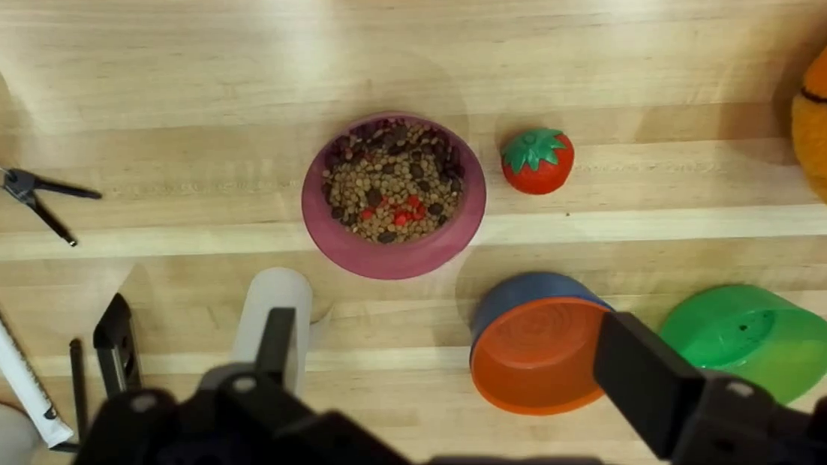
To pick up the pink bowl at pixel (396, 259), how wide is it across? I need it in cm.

11.9 cm.

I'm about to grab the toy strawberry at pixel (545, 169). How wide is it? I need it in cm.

4.4 cm.

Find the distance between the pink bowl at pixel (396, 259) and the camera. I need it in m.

0.399 m.

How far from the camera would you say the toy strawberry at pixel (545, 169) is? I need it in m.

0.346 m.

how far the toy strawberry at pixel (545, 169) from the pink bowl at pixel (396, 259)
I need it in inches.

4.6 in.

